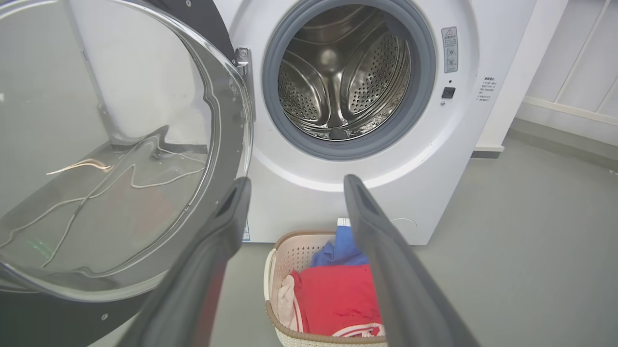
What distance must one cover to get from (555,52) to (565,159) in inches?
24.90

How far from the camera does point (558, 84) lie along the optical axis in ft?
4.374

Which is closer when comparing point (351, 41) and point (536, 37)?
point (351, 41)

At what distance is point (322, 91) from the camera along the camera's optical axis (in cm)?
84.0

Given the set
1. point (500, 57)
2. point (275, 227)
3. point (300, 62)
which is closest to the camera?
point (500, 57)

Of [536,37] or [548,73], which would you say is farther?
[548,73]

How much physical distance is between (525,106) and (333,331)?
1.881m

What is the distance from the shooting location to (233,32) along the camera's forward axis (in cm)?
41.7

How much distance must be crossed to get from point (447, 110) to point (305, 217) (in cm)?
41.8

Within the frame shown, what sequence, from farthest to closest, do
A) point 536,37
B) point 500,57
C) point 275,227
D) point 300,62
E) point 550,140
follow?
point 550,140 → point 536,37 → point 300,62 → point 275,227 → point 500,57

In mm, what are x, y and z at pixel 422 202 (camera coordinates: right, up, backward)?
(297, -93, -610)

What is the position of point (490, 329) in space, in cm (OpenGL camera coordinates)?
(43.3, -38.7, -53.3)

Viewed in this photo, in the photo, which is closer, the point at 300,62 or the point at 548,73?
the point at 300,62

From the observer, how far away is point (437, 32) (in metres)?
0.416

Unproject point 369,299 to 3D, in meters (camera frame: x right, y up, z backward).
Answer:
(0.127, -0.272, -0.478)

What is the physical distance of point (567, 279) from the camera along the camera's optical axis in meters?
0.635

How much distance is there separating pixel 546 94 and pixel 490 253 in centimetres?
134.7

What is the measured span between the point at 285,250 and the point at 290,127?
0.966ft

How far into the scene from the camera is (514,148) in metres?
1.336

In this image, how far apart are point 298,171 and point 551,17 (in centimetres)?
121.7

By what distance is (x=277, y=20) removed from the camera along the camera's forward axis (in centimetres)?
41.2

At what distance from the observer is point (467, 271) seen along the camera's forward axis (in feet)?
2.181

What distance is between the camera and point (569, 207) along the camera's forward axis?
90.4 centimetres
